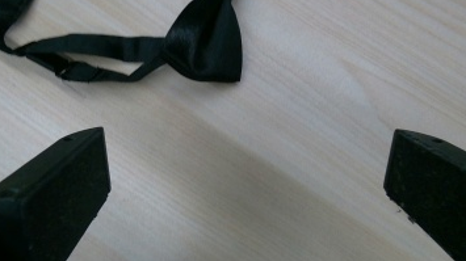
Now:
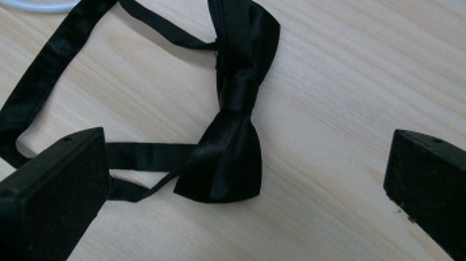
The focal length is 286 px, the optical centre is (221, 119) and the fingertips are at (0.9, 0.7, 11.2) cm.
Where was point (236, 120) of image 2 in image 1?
out of view
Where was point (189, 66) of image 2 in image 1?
out of view
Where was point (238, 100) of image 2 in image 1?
out of view
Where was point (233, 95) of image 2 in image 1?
out of view
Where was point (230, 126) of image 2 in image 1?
[209, 5]
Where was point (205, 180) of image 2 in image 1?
[187, 57]
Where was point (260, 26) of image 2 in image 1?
out of view
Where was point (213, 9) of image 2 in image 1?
out of view
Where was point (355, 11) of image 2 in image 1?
out of view
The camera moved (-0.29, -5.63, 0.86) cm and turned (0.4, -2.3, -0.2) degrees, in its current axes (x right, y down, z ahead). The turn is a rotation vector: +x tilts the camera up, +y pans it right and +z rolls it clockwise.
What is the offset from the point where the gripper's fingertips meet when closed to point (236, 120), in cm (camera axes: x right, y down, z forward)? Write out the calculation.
Match in image 1: out of view, so can't triangulate
Depth ≈ 13.0 cm
Right of the camera = (x - centre x) · depth / focal length = (236 - 221) · 13.0 / 286 = 0.7 cm
Down from the camera = (y - centre y) · depth / focal length = (120 - 119) · 13.0 / 286 = 0.0 cm
From the fingertips = (right, down, depth) - fingertips = (0.7, 0.0, 13.0) - (0.9, 0.7, 11.2) = (-0.2, -0.7, 1.8) cm
Between the fingers? no
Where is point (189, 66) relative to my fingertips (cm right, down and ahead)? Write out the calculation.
Match in image 1: out of view, so can't triangulate
Depth ≈ 15.4 cm
Right of the camera = (x - centre x) · depth / focal length = (189 - 221) · 15.4 / 286 = -1.7 cm
Down from the camera = (y - centre y) · depth / focal length = (66 - 119) · 15.4 / 286 = -2.9 cm
From the fingertips = (right, down, depth) - fingertips = (-1.7, -2.9, 15.4) - (0.9, 0.7, 11.2) = (-2.6, -3.6, 4.2) cm
Between the fingers? no
